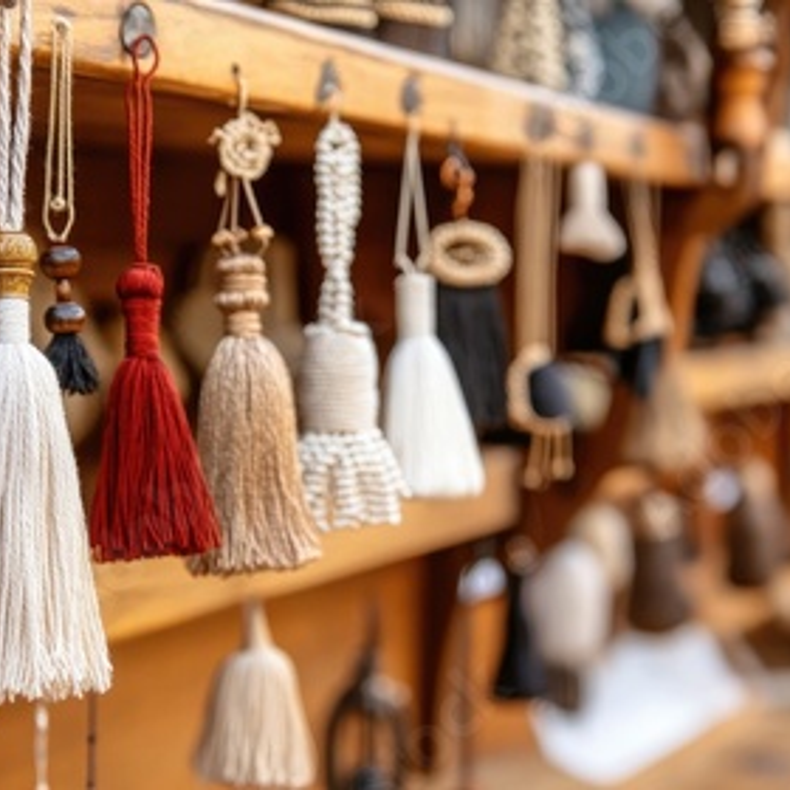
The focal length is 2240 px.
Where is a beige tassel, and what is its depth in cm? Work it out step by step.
Position in the image: (252, 390)
Edge pixels: (241, 86), (258, 565)
Size in pixels = √((258 - 241)² + (565 - 86)²) = 479 px
True size ≈ 17.9 cm
Depth = focal length × true size / size in pixels = 2240 × 17.9 / 479 = 83.7 cm
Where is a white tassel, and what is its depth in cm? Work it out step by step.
Position in the image: (342, 365)
Edge pixels: (331, 119), (351, 526)
Size in pixels = √((351 - 331)² + (526 - 119)²) = 407 px
True size ≈ 16.3 cm
Depth = focal length × true size / size in pixels = 2240 × 16.3 / 407 = 89.7 cm
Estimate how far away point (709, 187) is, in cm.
134.0
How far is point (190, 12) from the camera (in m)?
0.85
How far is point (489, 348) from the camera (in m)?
1.03
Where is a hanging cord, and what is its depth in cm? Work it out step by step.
Position in the image: (142, 142)
Edge pixels: (139, 260), (142, 38)
Size in pixels = √((142 - 139)² + (260 - 38)²) = 222 px
True size ≈ 8.0 cm
Depth = focal length × true size / size in pixels = 2240 × 8.0 / 222 = 80.7 cm
